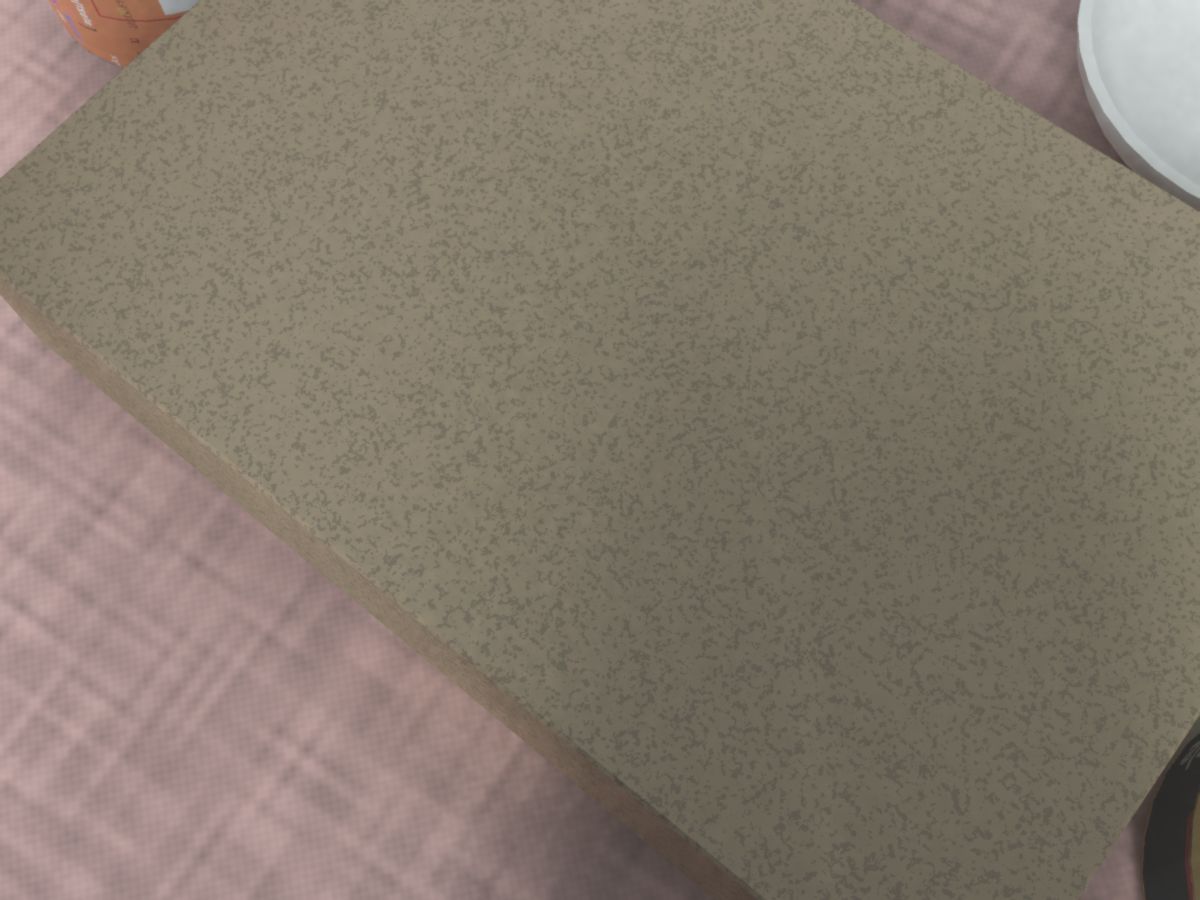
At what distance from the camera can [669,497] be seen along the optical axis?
26.1cm

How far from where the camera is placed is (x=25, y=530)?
1.041 ft

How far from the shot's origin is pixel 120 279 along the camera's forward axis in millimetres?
281

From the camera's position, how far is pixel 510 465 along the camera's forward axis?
0.264 meters

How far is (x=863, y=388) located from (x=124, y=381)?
0.146 metres

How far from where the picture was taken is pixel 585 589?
255 millimetres

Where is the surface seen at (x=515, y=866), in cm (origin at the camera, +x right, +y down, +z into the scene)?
(-1.8, 8.6, 28.7)

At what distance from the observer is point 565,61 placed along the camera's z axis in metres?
0.299

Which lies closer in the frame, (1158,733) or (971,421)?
(1158,733)

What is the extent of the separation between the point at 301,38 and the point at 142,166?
0.147 feet

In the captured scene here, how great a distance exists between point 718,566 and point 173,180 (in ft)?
0.459

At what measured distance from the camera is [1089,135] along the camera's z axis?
35.1 centimetres

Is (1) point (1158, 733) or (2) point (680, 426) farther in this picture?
(2) point (680, 426)

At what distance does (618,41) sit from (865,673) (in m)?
0.146

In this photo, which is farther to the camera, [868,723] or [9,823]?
[9,823]

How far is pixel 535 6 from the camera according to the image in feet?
0.999

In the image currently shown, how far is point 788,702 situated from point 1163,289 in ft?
0.372

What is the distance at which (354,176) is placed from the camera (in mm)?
289

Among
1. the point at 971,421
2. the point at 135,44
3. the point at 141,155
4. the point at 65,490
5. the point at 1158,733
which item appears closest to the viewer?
the point at 1158,733

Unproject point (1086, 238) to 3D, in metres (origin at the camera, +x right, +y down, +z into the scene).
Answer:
(0.098, -0.043, 0.280)

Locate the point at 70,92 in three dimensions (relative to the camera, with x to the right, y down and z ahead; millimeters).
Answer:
(-138, -94, 363)

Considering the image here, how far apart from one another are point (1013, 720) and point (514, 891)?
0.108 metres

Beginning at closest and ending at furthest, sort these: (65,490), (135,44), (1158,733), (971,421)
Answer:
(1158,733) → (971,421) → (65,490) → (135,44)
